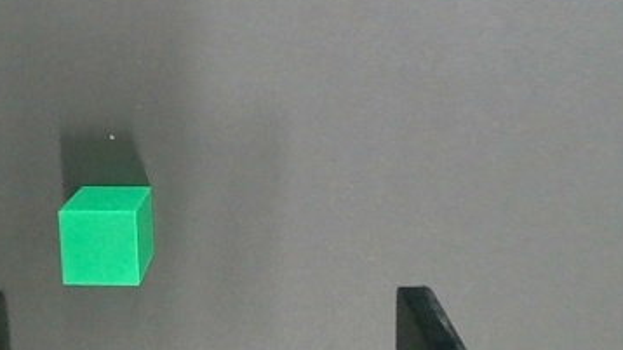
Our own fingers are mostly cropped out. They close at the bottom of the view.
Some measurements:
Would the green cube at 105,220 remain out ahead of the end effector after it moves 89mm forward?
yes
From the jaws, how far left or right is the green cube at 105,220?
Looks like 0.052m to the left.
